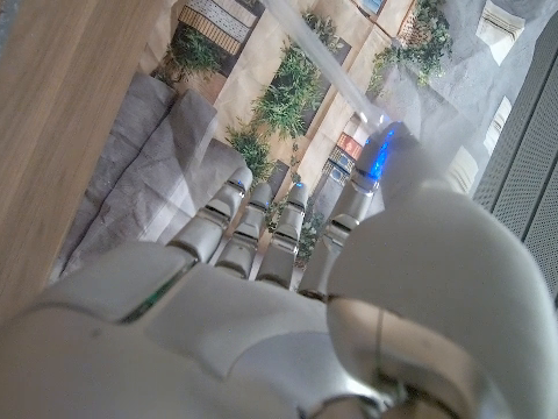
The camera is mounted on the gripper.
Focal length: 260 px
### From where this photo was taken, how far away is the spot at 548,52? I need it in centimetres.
138.3

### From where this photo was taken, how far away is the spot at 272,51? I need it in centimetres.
54.5

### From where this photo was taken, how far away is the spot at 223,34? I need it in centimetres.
52.5

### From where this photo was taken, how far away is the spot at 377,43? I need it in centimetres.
57.7

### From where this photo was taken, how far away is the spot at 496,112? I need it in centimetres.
64.9

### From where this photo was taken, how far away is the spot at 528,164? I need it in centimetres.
124.2

